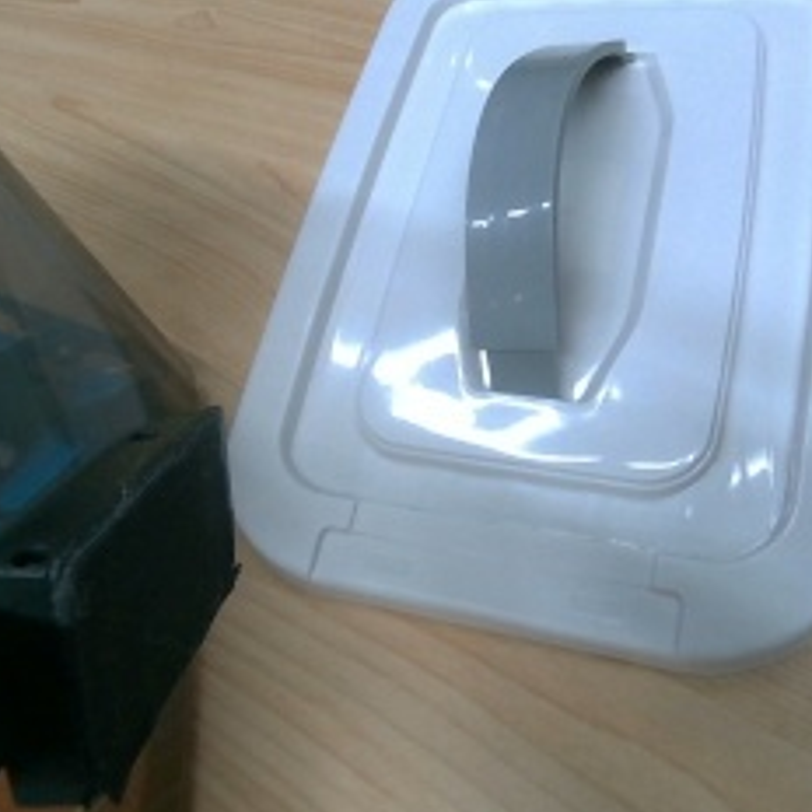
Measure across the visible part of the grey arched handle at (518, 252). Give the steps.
True span ≈ 9.6 cm
Opposite edges: (493, 390), (556, 49)
Apparent span = √((556 − 493)² + (390 − 49)²) = 347 px
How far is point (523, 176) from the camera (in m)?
0.188
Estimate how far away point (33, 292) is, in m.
0.175
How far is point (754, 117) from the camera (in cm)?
22.8
